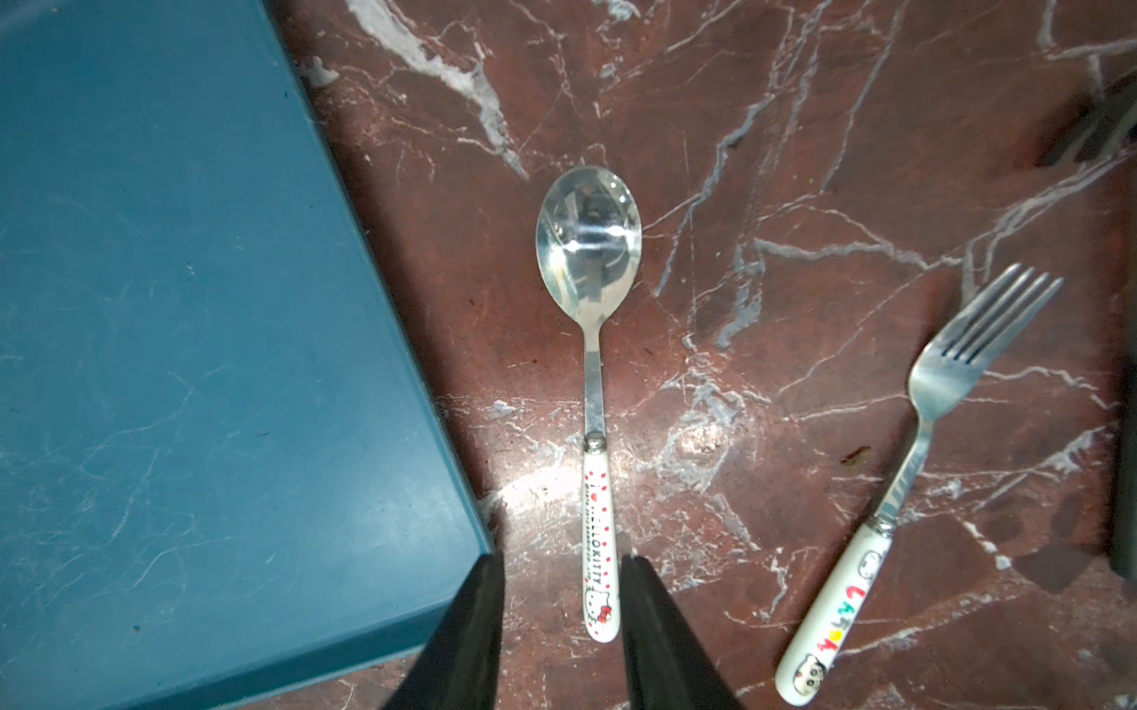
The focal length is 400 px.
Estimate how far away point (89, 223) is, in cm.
15.0
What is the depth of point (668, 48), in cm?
13.5
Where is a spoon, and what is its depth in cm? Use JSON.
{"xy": [590, 240], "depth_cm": 12.4}
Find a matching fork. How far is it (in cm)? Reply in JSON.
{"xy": [985, 326], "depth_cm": 14.2}
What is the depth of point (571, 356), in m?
0.158
